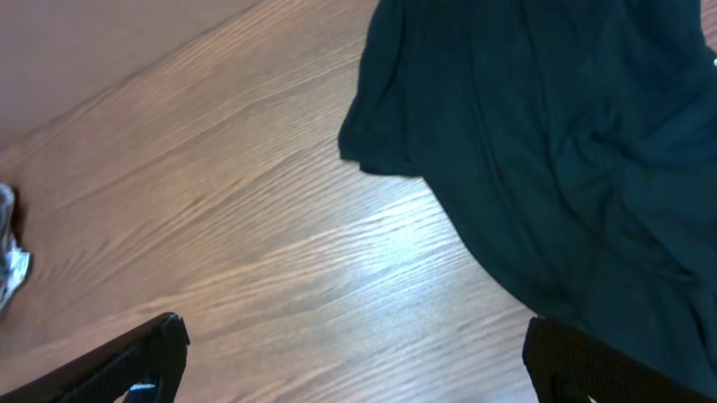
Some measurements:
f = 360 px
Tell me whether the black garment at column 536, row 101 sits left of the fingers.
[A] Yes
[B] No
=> [B]
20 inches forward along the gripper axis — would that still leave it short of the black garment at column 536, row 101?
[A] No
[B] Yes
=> [A]
